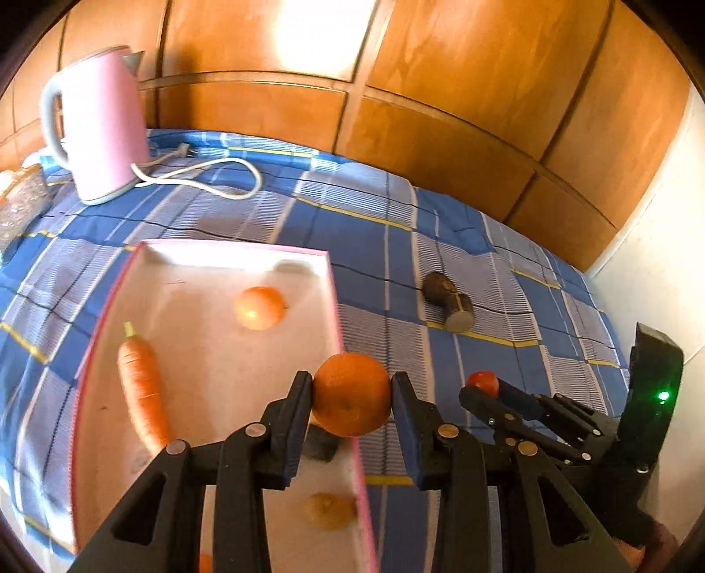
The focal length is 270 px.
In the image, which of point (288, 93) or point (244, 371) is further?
point (288, 93)

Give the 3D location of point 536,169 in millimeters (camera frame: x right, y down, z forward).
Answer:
(370, -274, 394)

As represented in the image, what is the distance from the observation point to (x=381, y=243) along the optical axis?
330 mm

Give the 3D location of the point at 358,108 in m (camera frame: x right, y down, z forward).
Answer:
(0.014, -0.327, 0.359)

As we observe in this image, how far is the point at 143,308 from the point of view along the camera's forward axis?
0.18 m

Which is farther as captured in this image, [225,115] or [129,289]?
[225,115]

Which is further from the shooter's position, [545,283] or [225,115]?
[545,283]

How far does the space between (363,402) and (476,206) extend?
1.682ft

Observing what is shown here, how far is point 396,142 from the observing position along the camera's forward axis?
40.1 cm

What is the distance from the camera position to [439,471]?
0.06 m

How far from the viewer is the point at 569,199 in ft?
1.39

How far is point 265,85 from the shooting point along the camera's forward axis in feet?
1.04

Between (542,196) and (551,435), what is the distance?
477mm

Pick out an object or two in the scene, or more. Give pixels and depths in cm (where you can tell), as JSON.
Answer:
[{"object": "pink electric kettle", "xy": [104, 124]}, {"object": "wooden headboard panels", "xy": [397, 88], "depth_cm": 32.5}, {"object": "orange", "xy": [350, 392], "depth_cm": 10.9}, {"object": "white wall", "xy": [661, 247]}, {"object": "carrot", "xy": [141, 388], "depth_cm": 12.6}, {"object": "blue checked bedsheet", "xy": [375, 229], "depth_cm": 34.4}]

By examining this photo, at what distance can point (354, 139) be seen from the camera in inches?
15.88

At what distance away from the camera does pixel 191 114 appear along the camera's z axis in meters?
0.34

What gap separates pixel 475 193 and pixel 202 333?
0.51m

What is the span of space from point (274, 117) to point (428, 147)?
272mm
